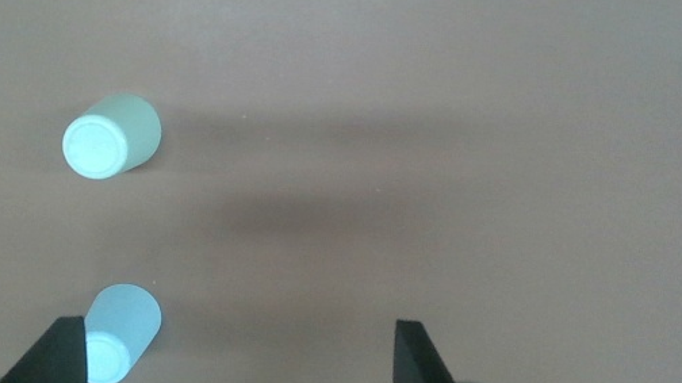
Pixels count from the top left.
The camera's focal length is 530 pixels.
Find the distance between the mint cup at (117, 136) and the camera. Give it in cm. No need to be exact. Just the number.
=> 44
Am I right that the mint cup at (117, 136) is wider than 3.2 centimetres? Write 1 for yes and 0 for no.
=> 1
